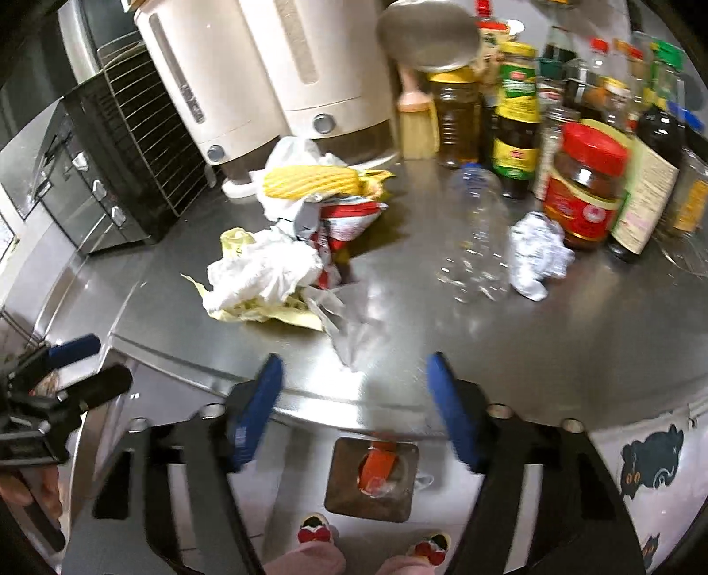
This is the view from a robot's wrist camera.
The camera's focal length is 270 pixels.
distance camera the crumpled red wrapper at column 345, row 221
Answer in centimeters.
23 centimeters

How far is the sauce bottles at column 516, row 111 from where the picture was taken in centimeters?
19 centimeters

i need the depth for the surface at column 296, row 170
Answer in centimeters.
26 centimeters

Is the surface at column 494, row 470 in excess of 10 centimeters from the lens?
no

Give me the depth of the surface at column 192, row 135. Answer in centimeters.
32 centimeters

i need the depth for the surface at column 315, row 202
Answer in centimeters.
22 centimeters

